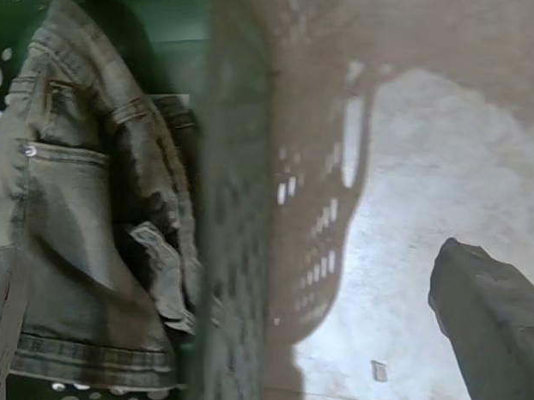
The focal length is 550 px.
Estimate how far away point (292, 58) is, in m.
0.431
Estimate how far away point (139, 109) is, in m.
0.416
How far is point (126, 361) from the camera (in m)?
0.408
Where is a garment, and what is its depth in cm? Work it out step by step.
Position in the image: (76, 184)
Opposite edges: (61, 381), (105, 36)
Apparent size = √((105 - 61)² + (381 - 36)²) = 348 px
True size ≈ 25.5 cm
Depth = focal length · true size / apparent size = 550 · 25.5 / 348 = 40.3 cm
